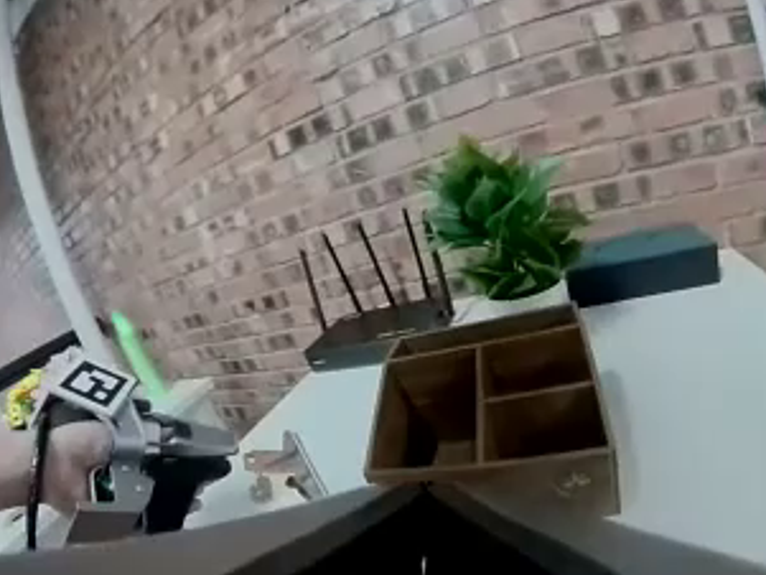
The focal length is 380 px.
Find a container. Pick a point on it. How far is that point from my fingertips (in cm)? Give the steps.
Where the fingertips would meet: pixel (409, 480), depth ≈ 10.7 cm
Container: pixel (494, 477), depth ≈ 26.2 cm
Forward = object depth - fingertip depth = 26.2 - 10.7 = 15.5 cm
Right of the fingertips ≈ 5.1 cm
Down from the fingertips ≈ 7.5 cm
Total distance = √(forward² + right² + down²) = √(15.5² + 5.1² + 7.5²) = 18.0 cm
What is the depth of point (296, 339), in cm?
100.2
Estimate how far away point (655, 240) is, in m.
0.577
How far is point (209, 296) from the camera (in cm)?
105.3
